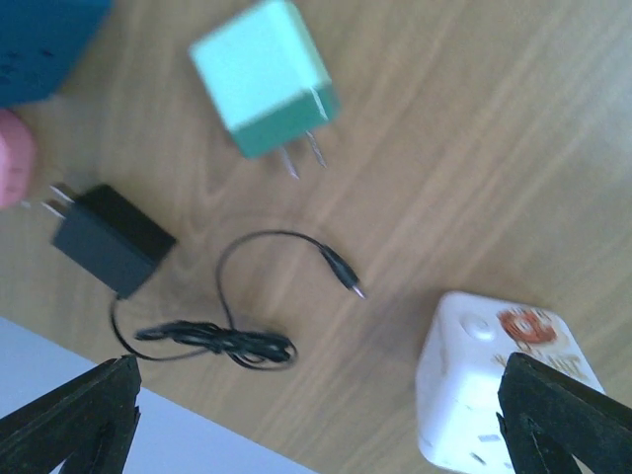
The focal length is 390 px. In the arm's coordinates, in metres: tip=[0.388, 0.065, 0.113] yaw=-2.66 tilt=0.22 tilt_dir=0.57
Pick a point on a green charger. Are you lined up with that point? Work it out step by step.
Green charger: pixel (262, 84)
Spot straight below the gripper: (361, 220)
Error right in the picture ~ -0.035 m
Error up in the picture ~ 0.061 m
Picture right, in the arm's axes = (cos(yaw), sin(yaw)) = (cos(-2.66), sin(-2.66)) = (-0.886, -0.463)
Picture up, in the arm's axes = (-sin(yaw), cos(yaw)) = (0.463, -0.886)
Move = error right * picture right + error up * picture up = -0.035 * (-0.886, -0.463) + 0.061 * (0.463, -0.886) = (0.059, -0.038) m
Goal = tip + move = (0.388, 0.065) + (0.059, -0.038) = (0.447, 0.027) m
Distance to move = sqrt(0.059**2 + (-0.038)**2) = 0.070 m
Lined up (within 0.02 m)? 0.070 >= 0.02, so no
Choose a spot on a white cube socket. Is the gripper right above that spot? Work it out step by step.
White cube socket: pixel (484, 385)
Spot straight below the gripper: (361, 220)
Error right in the picture ~ 0.053 m
Error up in the picture ~ -0.040 m
Picture right, in the arm's axes = (cos(yaw), sin(yaw)) = (cos(-2.66), sin(-2.66)) = (-0.886, -0.463)
Picture up, in the arm's axes = (-sin(yaw), cos(yaw)) = (0.463, -0.886)
Move = error right * picture right + error up * picture up = 0.053 * (-0.886, -0.463) + (-0.040) * (0.463, -0.886) = (-0.065, 0.011) m
Goal = tip + move = (0.388, 0.065) + (-0.065, 0.011) = (0.323, 0.076) m
Distance to move = sqrt((-0.065)**2 + 0.011**2) = 0.066 m
Lined up (within 0.02 m)? 0.066 >= 0.02, so no
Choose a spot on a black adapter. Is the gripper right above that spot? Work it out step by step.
Black adapter: pixel (111, 240)
Spot straight below the gripper: (361, 220)
Error right in the picture ~ -0.117 m
Error up in the picture ~ -0.008 m
Picture right, in the arm's axes = (cos(yaw), sin(yaw)) = (cos(-2.66), sin(-2.66)) = (-0.886, -0.463)
Picture up, in the arm's axes = (-sin(yaw), cos(yaw)) = (0.463, -0.886)
Move = error right * picture right + error up * picture up = -0.117 * (-0.886, -0.463) + (-0.008) * (0.463, -0.886) = (0.100, 0.061) m
Goal = tip + move = (0.388, 0.065) + (0.100, 0.061) = (0.488, 0.126) m
Distance to move = sqrt(0.100**2 + 0.061**2) = 0.117 m
Lined up (within 0.02 m)? 0.117 >= 0.02, so no
